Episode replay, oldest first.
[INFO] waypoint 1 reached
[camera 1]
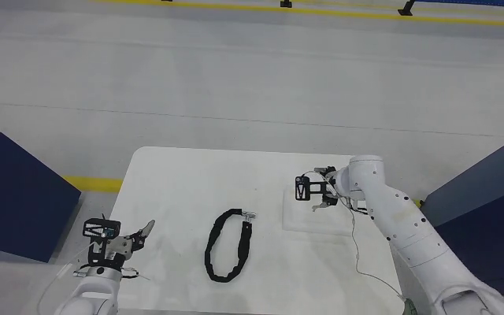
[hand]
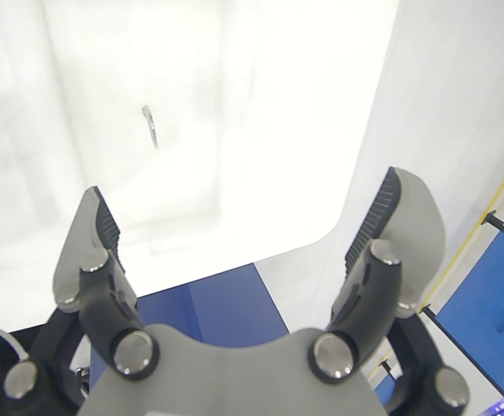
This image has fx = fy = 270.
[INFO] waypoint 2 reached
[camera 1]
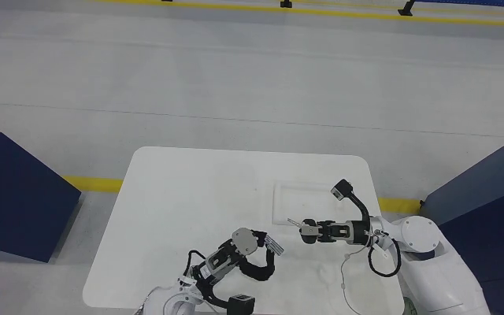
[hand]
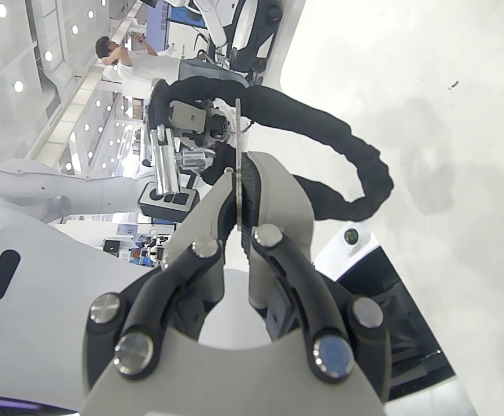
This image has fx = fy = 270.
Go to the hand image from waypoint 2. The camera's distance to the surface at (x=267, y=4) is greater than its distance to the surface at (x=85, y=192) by 1.365 m.
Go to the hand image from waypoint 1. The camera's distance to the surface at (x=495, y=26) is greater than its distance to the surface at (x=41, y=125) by 1.143 m.
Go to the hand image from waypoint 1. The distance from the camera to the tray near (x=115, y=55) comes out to 0.187 m.
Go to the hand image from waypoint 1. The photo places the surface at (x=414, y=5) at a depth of 1.051 m.
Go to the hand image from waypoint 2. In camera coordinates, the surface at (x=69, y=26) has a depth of 4.546 m.
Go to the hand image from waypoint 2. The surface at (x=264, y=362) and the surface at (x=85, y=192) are 0.588 m apart.
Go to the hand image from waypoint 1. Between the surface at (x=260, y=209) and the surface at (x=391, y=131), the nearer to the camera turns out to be the surface at (x=260, y=209).
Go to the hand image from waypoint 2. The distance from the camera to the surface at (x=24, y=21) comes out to 3.558 m.
